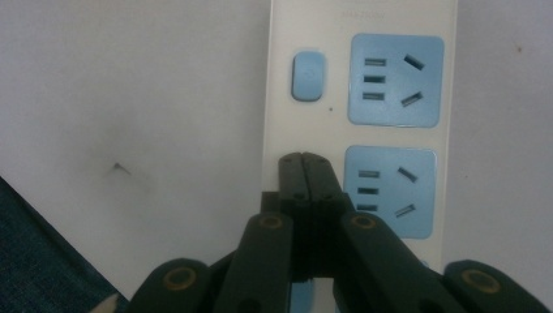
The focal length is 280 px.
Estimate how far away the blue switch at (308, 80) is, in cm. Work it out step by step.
Actual size ≈ 1.8 cm
Opposite edges: (308, 51), (308, 101)
Size in the image = 101 − 51 = 50 px
Depth = focal length × actual size ÷ size in the image = 280 × 1.8 ÷ 50 = 10.1 cm
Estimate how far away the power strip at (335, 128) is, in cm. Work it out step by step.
Actual size ≈ 6.8 cm
Opposite edges: (265, 125), (448, 135)
Size in the image = √((448 − 265)² + (135 − 125)²) = 183 px
Depth = focal length × actual size ÷ size in the image = 280 × 6.8 ÷ 183 = 10.4 cm
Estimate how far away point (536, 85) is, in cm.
13.3
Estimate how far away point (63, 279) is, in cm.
15.1
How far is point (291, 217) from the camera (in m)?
0.074
